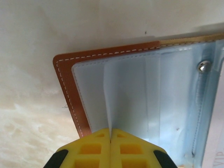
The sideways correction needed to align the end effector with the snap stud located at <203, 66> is 5.0cm to the right.
